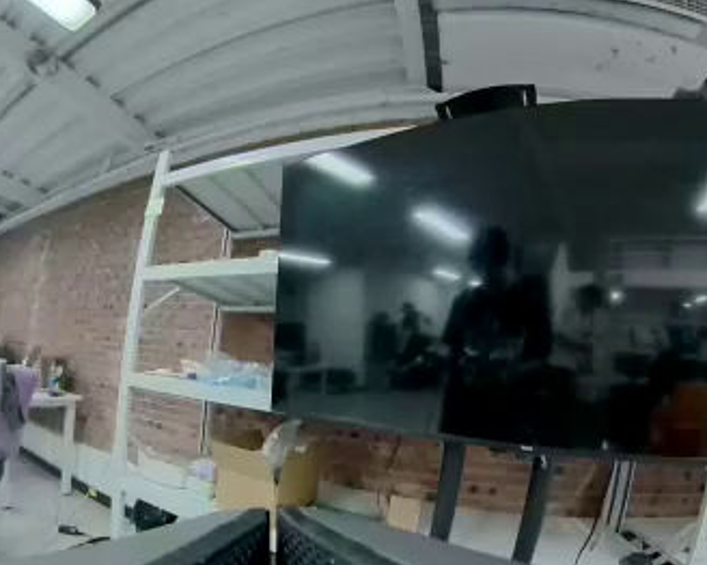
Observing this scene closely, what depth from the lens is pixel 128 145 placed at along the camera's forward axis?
84.76 inches

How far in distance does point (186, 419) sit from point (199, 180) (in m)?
1.347

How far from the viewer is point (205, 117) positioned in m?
2.200

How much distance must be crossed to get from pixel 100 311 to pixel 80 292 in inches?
13.86

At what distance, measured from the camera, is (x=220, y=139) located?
2142 millimetres

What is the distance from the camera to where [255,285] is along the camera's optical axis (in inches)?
47.81

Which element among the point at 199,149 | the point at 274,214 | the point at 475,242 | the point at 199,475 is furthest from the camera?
the point at 199,149

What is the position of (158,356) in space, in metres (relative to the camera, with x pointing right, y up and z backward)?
(-1.219, -0.440, -1.764)

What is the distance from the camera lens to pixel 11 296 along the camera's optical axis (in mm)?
2318

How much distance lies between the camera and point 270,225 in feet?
5.700

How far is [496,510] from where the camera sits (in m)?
1.244

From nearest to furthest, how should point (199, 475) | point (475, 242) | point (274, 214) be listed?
point (475, 242), point (199, 475), point (274, 214)

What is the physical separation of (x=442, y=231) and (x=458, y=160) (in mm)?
174

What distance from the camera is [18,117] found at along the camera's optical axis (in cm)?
167.7

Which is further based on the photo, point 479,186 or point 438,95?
point 438,95

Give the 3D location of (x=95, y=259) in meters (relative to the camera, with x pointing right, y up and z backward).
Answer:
(-2.006, 0.269, -2.104)

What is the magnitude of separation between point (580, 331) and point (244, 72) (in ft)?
7.236

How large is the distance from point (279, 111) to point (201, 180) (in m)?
1.054

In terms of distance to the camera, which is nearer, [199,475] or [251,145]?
[199,475]

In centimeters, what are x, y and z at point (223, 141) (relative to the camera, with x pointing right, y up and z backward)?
(-87.6, 104.0, -217.1)

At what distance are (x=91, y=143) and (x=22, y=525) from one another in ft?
9.746

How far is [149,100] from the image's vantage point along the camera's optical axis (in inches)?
77.46

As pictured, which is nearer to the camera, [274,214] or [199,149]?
[274,214]
